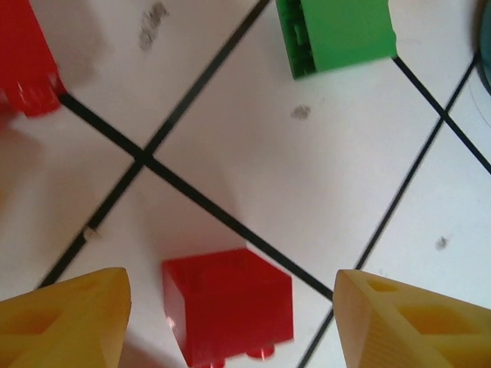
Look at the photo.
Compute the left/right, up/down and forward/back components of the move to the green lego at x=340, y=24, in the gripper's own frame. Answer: right by 1.5 inches, up by 2.4 inches, forward by 2.4 inches
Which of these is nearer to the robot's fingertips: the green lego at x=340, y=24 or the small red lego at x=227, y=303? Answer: the small red lego
